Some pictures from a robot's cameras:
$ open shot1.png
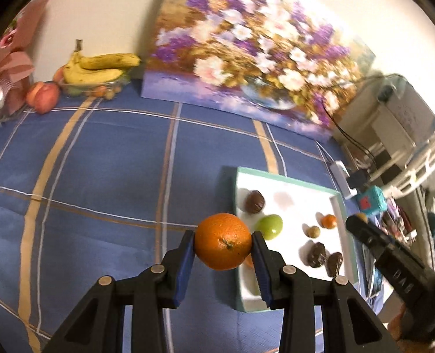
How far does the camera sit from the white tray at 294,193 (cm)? about 34.9 centimeters
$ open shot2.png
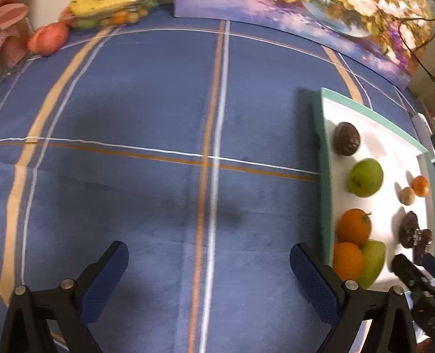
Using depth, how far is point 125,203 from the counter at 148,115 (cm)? about 9.0 centimeters
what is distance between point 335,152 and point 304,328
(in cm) about 18.3 centimeters
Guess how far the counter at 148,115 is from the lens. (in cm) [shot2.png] about 18.0 centimeters
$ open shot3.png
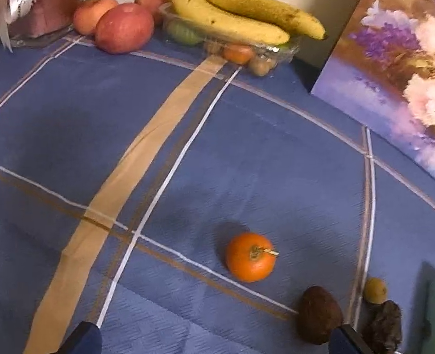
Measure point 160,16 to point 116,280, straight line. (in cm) about 32.6 centimeters
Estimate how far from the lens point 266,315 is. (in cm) about 17.9 centimeters
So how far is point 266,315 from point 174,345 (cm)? about 7.1 centimeters
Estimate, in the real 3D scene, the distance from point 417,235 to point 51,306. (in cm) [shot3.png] about 38.0 centimeters
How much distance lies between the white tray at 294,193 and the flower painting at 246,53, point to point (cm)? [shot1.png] about 32.5 centimeters
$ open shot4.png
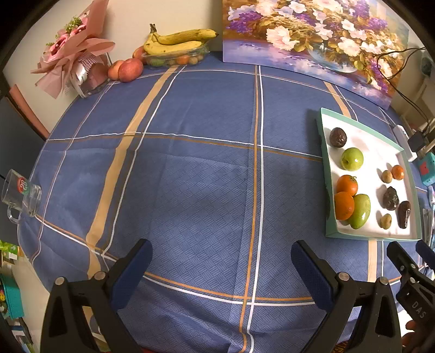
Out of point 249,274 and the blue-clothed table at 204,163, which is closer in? point 249,274
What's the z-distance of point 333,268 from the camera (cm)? about 16.8 centimeters
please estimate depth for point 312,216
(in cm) about 19.8 centimeters
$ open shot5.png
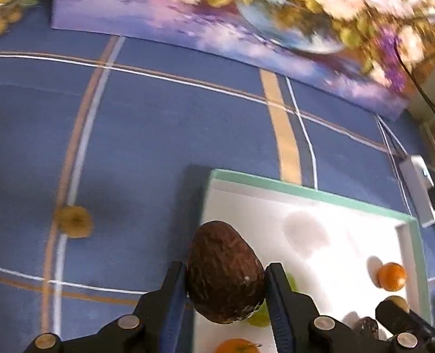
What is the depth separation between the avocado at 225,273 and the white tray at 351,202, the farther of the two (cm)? about 16.9 centimeters
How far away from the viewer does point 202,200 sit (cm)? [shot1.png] about 27.7 centimeters
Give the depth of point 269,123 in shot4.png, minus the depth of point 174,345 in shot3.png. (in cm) 10.4 centimeters
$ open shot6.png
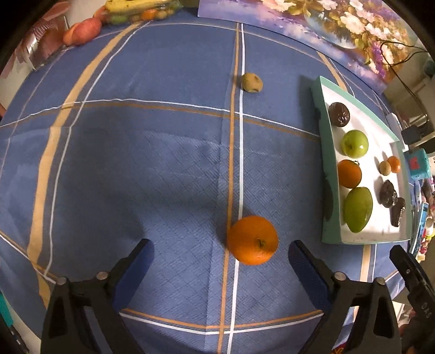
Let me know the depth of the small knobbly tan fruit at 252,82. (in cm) about 15.3 centimeters
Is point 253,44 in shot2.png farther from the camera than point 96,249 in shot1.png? yep
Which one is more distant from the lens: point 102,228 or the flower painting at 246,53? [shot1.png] the flower painting at 246,53
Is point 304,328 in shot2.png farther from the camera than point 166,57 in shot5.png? nope
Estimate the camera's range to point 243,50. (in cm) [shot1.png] about 32.1 centimeters
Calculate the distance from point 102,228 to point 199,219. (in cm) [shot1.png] about 14.5 centimeters
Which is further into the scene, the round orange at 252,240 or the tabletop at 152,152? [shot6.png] the tabletop
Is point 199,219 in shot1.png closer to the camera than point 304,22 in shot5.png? yep
